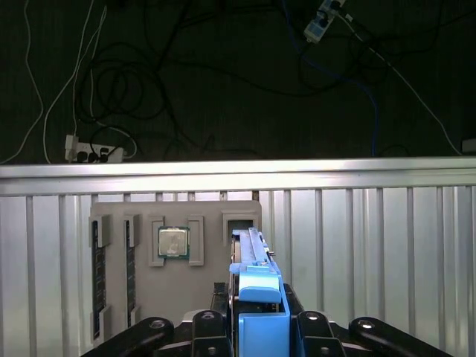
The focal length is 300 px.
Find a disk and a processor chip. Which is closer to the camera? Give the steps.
Disk: at (256, 285), depth: about 12.1 cm
Processor chip: at (172, 241), depth: about 34.5 cm
Depths: 12.1 < 34.5
Closer: disk
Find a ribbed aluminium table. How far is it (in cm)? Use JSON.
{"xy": [387, 253], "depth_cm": 37.7}
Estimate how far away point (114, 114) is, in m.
1.20
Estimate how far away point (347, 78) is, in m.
1.23
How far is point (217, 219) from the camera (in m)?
0.36
